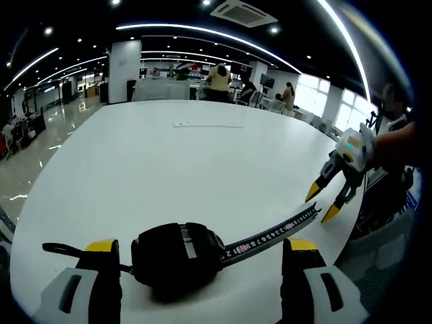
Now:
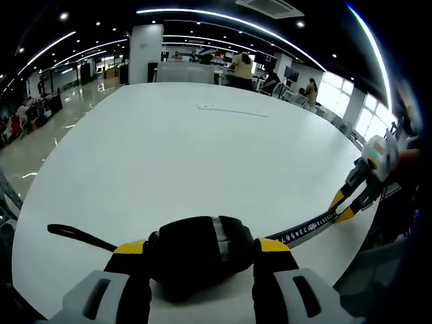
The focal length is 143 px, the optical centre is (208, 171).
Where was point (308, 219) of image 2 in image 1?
[284, 220]
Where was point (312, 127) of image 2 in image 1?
[288, 131]
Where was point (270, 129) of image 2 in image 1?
[245, 139]
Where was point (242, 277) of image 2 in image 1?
[226, 279]
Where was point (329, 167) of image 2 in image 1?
[306, 167]
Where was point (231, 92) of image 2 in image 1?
[208, 107]
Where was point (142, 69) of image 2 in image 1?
[122, 87]
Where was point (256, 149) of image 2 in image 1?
[231, 160]
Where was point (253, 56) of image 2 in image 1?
[229, 67]
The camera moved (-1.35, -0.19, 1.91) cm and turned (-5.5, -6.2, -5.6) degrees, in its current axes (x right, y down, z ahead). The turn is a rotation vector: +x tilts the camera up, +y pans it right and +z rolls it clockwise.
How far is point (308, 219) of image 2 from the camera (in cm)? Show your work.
Match in image 1: (284, 220)
Lens distortion: too large to triangulate
Estimated depth ≈ 18.8 cm
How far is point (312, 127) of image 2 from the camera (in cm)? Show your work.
Match in image 1: (288, 131)
Lens distortion: too large to triangulate
Estimated depth ≈ 55.8 cm
